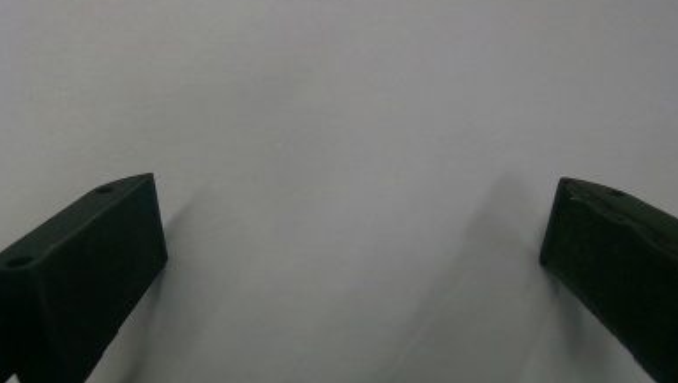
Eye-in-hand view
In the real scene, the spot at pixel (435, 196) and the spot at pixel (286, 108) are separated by 0.05 metres, point to point.
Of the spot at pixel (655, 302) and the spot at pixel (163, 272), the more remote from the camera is the spot at pixel (163, 272).
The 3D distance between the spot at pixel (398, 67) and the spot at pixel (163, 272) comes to 0.09 metres.
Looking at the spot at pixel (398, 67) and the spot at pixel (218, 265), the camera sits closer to the spot at pixel (218, 265).
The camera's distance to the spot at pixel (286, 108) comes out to 0.12 metres.
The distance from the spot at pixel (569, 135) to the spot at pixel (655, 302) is 0.07 metres.
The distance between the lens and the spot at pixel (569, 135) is 0.12 metres.
